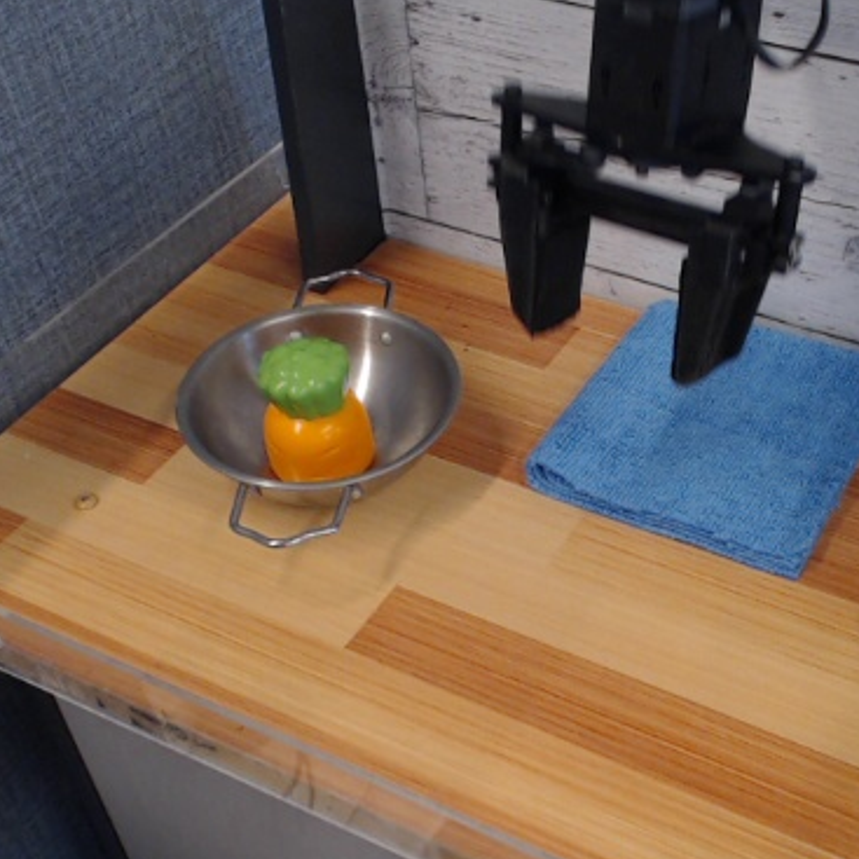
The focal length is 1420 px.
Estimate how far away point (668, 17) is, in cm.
37.0
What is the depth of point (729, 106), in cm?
40.6
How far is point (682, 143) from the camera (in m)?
0.391
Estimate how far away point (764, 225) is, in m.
0.393
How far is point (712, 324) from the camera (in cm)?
39.6
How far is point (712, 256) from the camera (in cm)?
38.7
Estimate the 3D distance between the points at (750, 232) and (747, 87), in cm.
5.3
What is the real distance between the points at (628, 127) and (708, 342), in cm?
6.3
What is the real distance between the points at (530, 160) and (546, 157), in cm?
0.5
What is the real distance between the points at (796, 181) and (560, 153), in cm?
8.1
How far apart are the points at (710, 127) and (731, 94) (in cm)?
1.3
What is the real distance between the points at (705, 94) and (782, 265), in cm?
5.3
